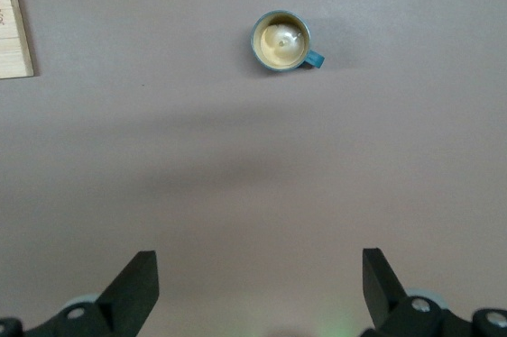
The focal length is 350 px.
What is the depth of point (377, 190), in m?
0.614
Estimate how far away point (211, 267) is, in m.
0.656
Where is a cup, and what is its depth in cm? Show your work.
Pixel: (281, 35)
Endpoints: (267, 14), (295, 68)
Span in pixels = sqrt((295 - 267)^2 + (68 - 14)^2) = 61 px
True span: about 9.2 cm
Depth = focal length * true span / span in pixels = 350 * 9.2 / 61 = 52.8 cm
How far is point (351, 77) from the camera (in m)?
0.577
